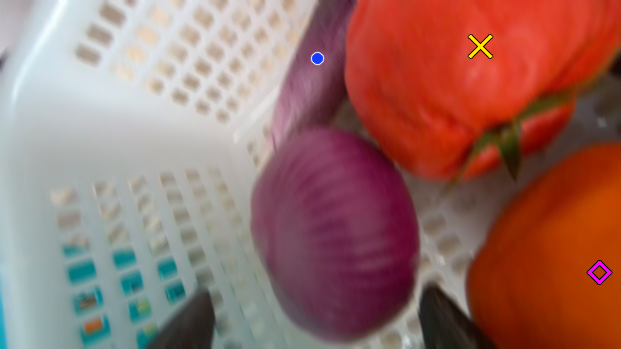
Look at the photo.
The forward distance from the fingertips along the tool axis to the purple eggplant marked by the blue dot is 6.5 centimeters.
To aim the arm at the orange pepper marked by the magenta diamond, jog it 6.4 centimeters to the right and 3.6 centimeters up.
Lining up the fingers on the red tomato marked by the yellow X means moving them 3.8 centimeters to the right and 7.8 centimeters up.
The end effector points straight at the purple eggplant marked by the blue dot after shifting 0.2 centimeters to the right and 6.3 centimeters up.
